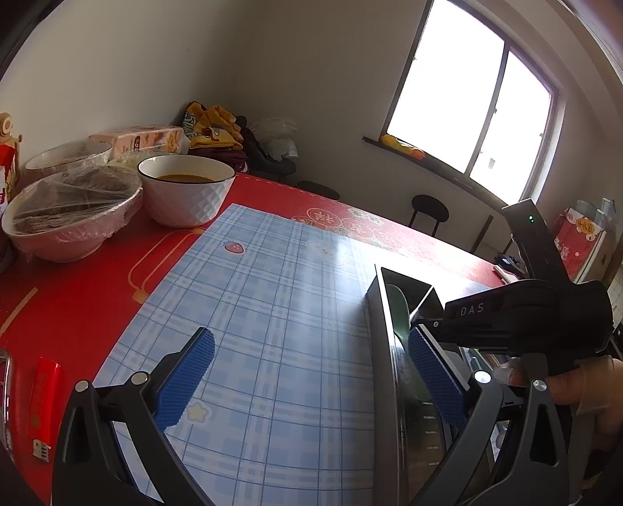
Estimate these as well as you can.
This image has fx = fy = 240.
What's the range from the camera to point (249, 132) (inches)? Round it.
35
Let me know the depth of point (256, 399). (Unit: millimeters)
146
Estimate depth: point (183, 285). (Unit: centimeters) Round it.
21
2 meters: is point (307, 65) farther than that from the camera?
no
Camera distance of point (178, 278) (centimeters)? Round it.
22
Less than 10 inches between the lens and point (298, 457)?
yes
